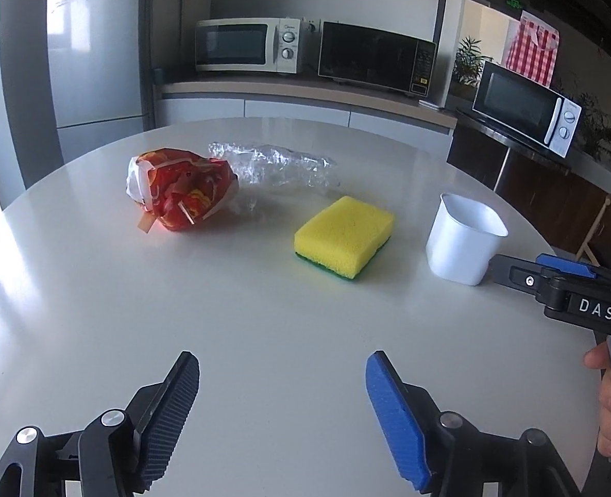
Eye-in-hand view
> Check which of the spot at pixel (430,480) and the spot at pixel (26,366) is farther from the camera.
the spot at pixel (26,366)
> What distance separates the spot at pixel (132,195) from the camera? (in centimetres)
26.3 centimeters
> Compute the depth of the spot at pixel (234,154) in camera coordinates. (in centimetres)
35.5 centimeters
> Of the spot at pixel (114,174) and the spot at pixel (477,362), is the latter farther from the camera?
nope
> the depth at the spot at pixel (57,390)? (in centimetres)
14.4 centimeters
